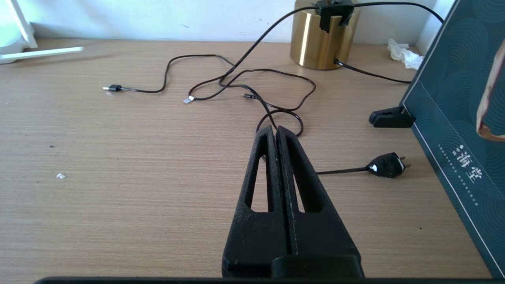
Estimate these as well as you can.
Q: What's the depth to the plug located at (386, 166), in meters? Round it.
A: 0.34 meters
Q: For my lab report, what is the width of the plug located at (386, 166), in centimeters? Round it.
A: 3 centimeters
